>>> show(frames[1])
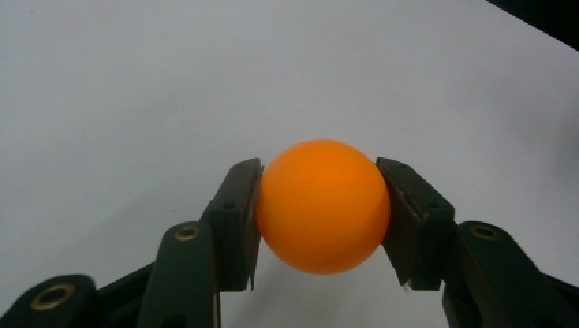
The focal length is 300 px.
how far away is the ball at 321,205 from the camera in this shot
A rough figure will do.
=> About 68 mm
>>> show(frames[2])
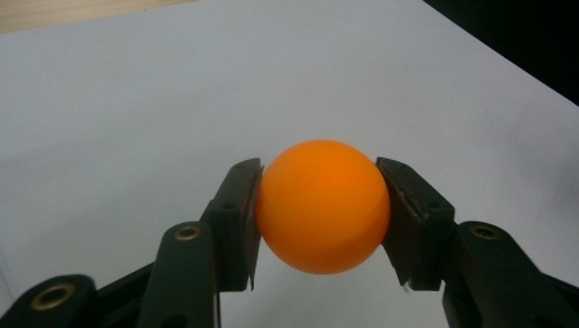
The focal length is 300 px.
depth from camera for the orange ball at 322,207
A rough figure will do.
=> About 69 mm
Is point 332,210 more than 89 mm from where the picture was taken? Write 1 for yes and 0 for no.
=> 0
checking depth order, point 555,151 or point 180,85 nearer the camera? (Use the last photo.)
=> Point 180,85
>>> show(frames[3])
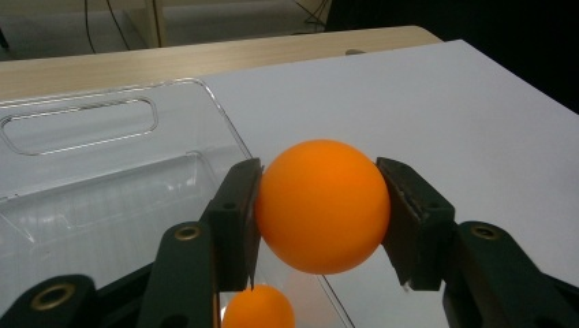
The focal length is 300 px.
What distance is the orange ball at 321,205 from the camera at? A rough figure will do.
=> About 73 mm
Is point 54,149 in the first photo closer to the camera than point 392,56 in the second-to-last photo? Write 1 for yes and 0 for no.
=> 1
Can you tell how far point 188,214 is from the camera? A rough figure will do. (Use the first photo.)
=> About 152 mm
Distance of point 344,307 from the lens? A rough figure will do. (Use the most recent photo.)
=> About 207 mm
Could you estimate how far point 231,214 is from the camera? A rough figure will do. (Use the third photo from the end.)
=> About 64 mm
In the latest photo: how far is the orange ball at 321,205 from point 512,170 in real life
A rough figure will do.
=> About 375 mm
